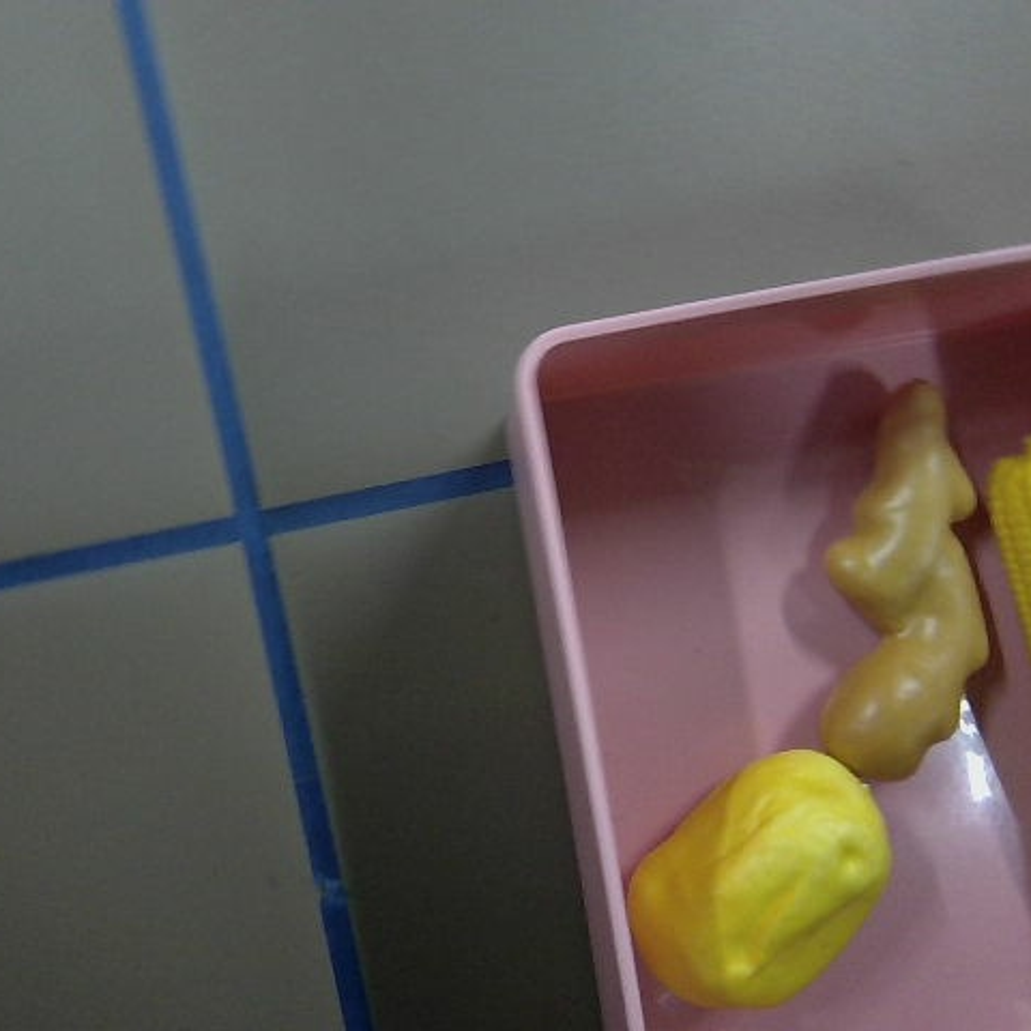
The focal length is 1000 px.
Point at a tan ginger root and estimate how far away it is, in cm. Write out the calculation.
Pixel: (901, 568)
Edge pixels: (901, 779), (912, 384)
Size in pixels = √((912 - 901)² + (779 - 384)²) = 395 px
Real size ≈ 13.6 cm
Depth = focal length · real size / size in pixels = 1000 · 13.6 / 395 = 34.4 cm
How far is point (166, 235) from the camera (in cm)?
35.0
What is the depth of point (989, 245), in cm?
36.2
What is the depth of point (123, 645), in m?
0.353
